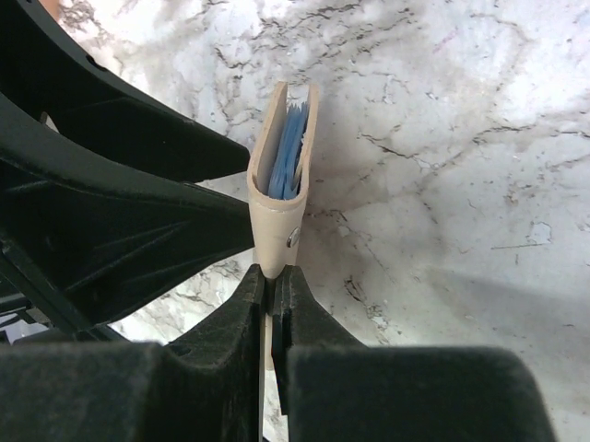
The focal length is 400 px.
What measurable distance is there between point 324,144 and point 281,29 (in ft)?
0.205

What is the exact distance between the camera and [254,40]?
21.2 centimetres

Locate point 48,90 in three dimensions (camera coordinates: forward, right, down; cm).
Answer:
(15.4, -9.6, -5.1)

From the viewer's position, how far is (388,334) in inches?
7.28

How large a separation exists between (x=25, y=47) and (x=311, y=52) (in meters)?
0.116

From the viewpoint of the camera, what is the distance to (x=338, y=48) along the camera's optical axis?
17.8cm

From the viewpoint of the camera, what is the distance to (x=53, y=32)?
0.486 ft

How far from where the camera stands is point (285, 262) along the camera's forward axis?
13.0 cm

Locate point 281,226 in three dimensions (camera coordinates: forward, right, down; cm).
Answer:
(11.5, -0.4, 0.1)

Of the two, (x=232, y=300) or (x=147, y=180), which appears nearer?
(x=232, y=300)

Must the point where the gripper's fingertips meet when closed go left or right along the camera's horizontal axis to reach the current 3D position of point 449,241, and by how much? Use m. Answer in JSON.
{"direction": "right", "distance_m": 0.068}

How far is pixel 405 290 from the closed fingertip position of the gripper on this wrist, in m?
0.063

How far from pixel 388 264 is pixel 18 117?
0.145 metres

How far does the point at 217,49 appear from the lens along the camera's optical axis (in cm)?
23.3

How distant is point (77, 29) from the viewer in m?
0.352

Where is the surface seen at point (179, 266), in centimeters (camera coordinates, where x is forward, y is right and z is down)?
(15.8, -4.6, 1.8)

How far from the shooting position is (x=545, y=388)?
14.3 centimetres

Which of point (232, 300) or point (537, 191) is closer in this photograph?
point (232, 300)

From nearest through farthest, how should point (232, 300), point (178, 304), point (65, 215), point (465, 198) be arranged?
point (232, 300)
point (65, 215)
point (465, 198)
point (178, 304)

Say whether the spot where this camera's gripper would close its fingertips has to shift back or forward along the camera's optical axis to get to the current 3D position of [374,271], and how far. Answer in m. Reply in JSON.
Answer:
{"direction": "forward", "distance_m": 0.035}

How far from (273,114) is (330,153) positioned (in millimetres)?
55

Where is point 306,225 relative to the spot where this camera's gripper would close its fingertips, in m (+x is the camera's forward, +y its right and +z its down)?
(0.059, 0.013, -0.017)

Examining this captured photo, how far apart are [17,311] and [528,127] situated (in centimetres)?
18.7

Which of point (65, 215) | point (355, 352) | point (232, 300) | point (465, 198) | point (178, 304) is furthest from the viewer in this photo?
point (178, 304)

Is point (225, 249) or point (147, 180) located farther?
point (225, 249)

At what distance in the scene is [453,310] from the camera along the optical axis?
0.531ft

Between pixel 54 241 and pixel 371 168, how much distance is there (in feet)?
0.414
